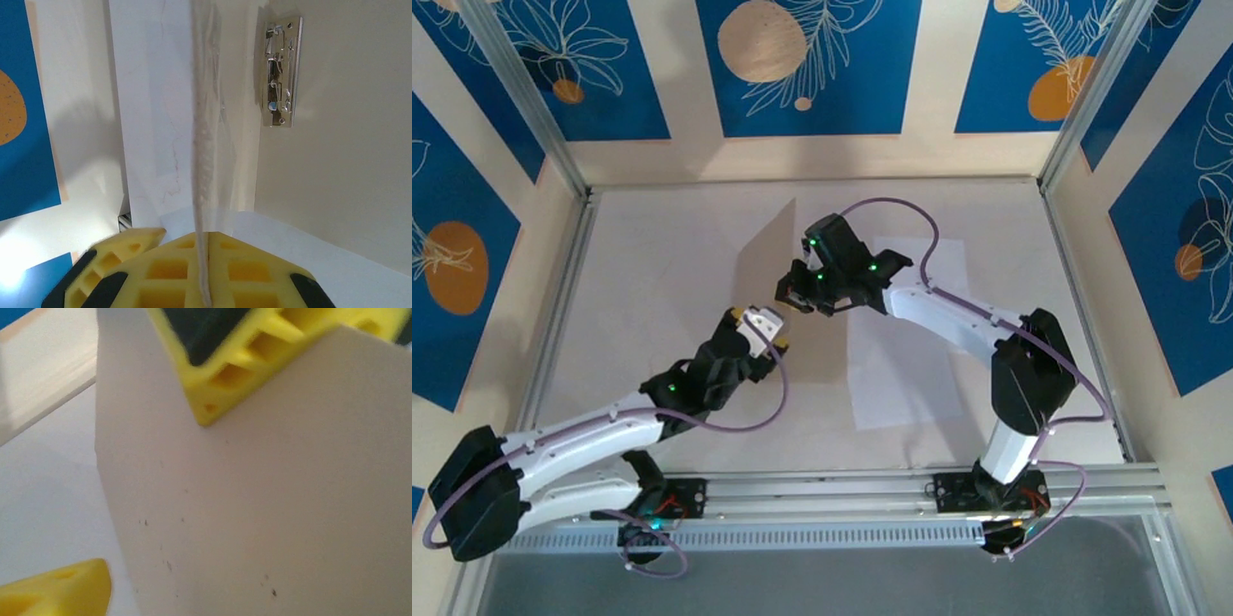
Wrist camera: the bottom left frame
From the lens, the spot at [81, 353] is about 20.4 inches away.
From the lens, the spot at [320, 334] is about 2.2 inches away.
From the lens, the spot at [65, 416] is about 19.5 inches away.
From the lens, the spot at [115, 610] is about 10.4 inches away.
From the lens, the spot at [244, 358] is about 2.4 inches away.
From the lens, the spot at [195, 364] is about 2.5 inches away.
